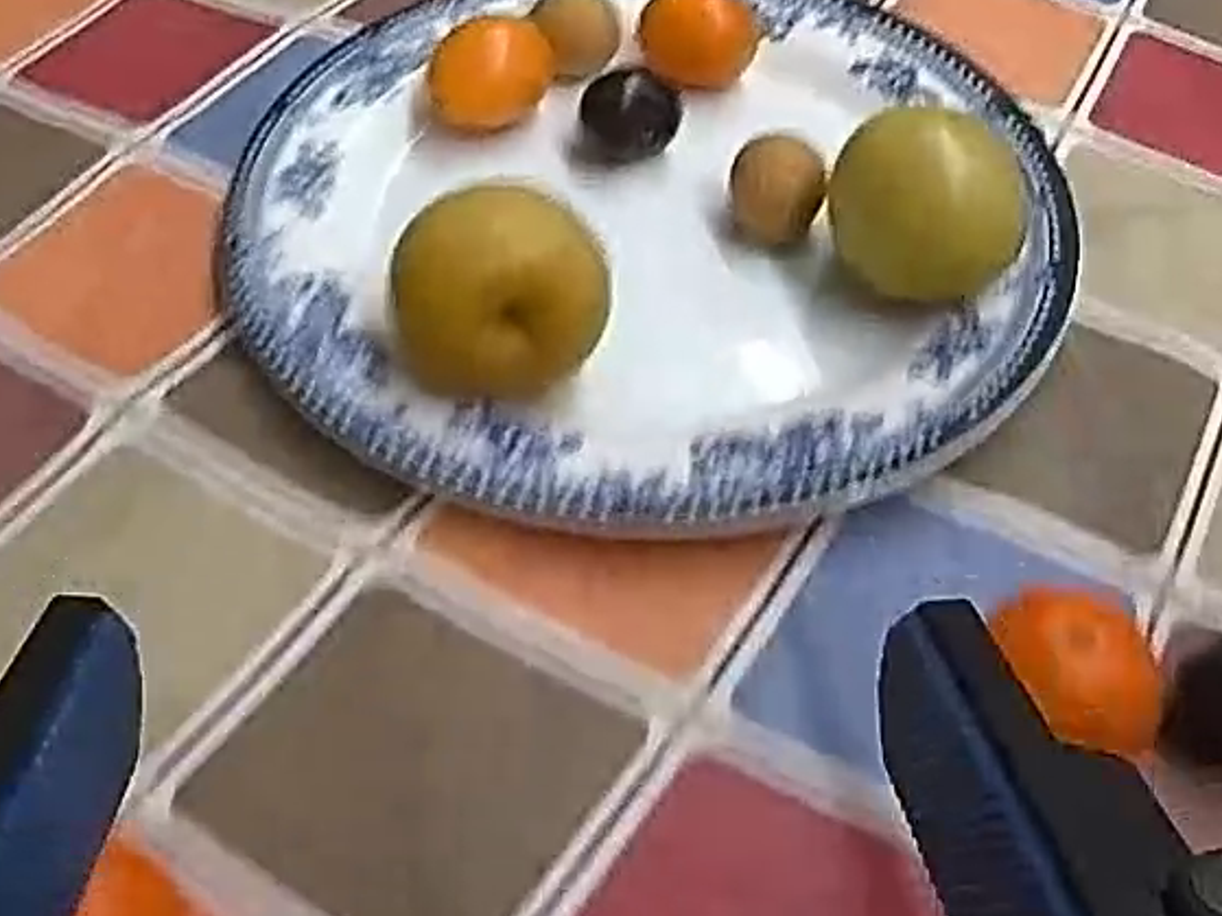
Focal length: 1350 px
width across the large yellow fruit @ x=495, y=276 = 4.6 cm.
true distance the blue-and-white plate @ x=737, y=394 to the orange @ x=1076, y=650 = 10.4 cm.
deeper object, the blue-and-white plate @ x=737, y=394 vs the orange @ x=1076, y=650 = The blue-and-white plate.
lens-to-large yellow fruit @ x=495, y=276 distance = 27.7 cm.
